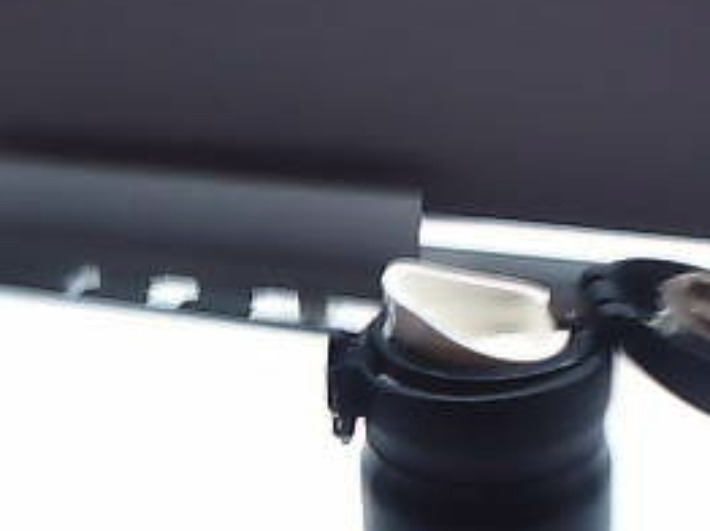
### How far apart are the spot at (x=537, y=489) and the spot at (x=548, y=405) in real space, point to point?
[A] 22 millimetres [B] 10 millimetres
A

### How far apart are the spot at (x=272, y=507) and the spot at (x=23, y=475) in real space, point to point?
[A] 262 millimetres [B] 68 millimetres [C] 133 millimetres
C

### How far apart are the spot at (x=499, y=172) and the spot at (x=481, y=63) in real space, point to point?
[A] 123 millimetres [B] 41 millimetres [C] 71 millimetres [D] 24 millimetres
C

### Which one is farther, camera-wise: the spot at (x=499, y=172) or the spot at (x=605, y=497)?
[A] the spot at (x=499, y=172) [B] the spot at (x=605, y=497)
A

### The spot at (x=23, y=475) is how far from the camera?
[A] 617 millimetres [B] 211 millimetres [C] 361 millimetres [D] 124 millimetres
A

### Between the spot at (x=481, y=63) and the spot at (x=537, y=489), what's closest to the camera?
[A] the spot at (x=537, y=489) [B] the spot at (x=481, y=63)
A

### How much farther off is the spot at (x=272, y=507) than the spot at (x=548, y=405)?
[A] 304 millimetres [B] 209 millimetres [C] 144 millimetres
A

